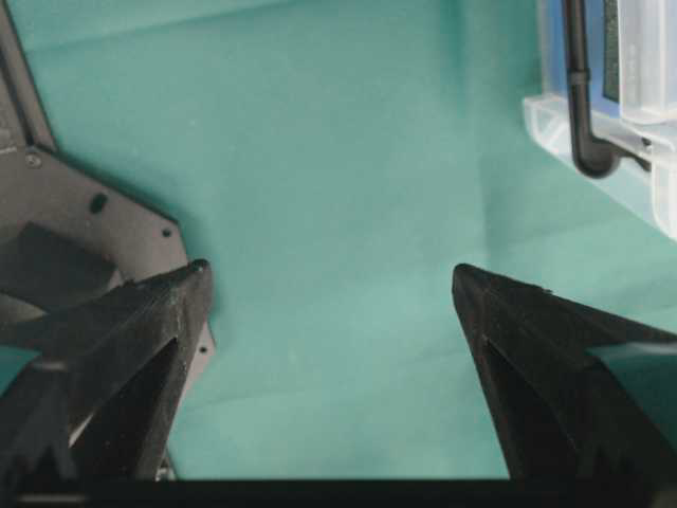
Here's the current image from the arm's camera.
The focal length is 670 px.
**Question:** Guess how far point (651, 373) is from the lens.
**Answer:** 93 mm, roughly.

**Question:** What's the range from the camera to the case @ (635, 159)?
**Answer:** I'd say 286 mm.

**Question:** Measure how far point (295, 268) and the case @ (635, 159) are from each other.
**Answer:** Close to 215 mm.

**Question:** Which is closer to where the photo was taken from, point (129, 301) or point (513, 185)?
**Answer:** Looks like point (129, 301).

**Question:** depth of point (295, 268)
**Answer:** I'd say 430 mm.

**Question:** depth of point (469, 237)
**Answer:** Roughly 435 mm from the viewpoint.

